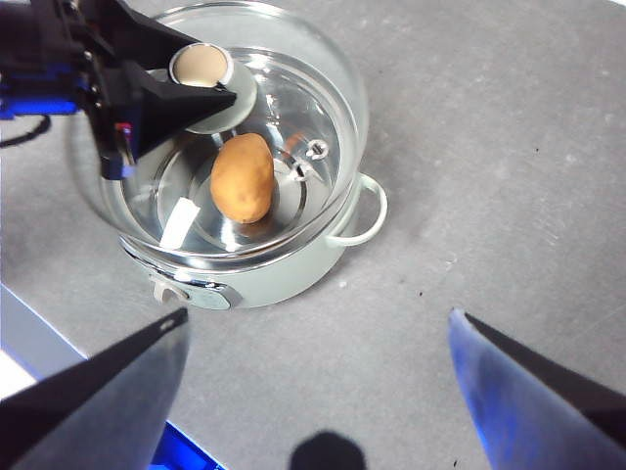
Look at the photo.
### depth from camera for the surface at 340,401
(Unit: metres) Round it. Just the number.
0.44

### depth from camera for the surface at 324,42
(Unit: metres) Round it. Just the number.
0.42

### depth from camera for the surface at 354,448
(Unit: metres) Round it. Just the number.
0.43

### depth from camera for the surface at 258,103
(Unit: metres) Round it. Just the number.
0.45

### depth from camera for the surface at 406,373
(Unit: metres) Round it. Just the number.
0.45

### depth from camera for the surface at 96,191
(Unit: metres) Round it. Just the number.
0.37

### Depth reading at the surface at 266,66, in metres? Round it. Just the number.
0.42

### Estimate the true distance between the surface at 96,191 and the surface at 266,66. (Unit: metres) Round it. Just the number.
0.19

